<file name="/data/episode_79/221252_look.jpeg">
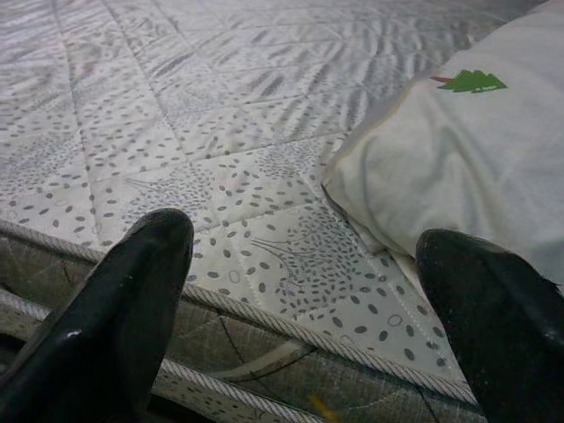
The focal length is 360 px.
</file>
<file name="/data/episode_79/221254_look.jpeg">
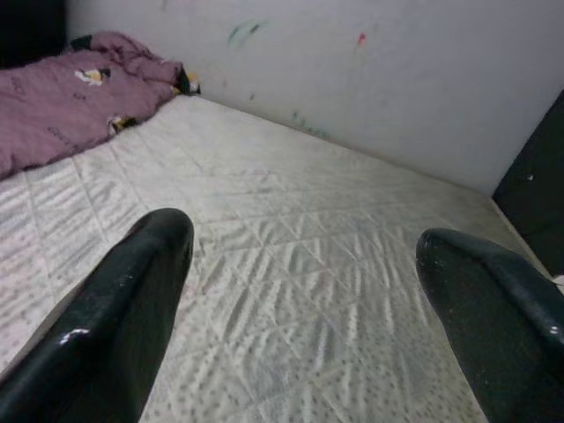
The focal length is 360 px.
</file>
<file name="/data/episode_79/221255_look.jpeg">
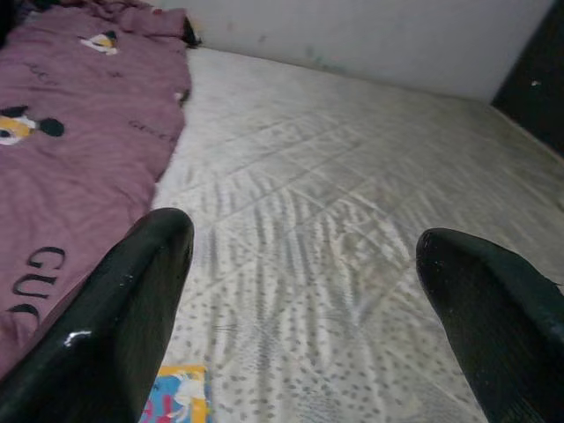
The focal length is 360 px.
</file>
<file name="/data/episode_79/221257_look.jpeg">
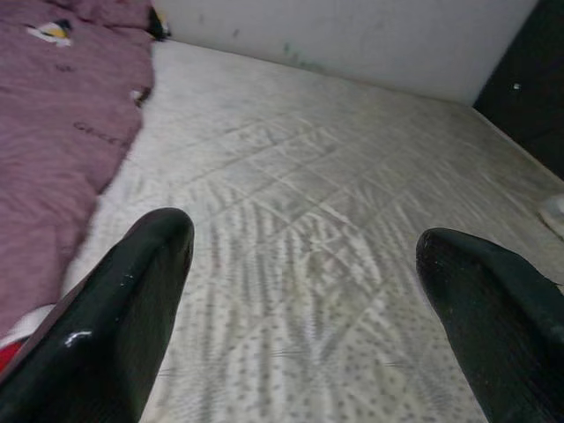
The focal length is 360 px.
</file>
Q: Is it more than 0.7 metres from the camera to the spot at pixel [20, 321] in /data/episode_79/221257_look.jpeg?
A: no
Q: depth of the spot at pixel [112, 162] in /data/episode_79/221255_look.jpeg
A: roughly 0.612 metres
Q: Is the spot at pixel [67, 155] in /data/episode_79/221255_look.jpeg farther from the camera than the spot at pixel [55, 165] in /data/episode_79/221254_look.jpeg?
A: no
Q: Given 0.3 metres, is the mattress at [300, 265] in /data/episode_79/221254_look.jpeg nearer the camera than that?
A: no
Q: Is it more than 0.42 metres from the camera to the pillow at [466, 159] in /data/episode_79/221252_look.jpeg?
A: no
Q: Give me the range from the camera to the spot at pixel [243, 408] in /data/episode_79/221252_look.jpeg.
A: roughly 0.308 metres
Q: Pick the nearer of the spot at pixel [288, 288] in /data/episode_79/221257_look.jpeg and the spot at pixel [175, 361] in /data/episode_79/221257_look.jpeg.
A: the spot at pixel [175, 361] in /data/episode_79/221257_look.jpeg
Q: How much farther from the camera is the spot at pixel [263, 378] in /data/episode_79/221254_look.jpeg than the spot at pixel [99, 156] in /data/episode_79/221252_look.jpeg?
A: 0.118 metres
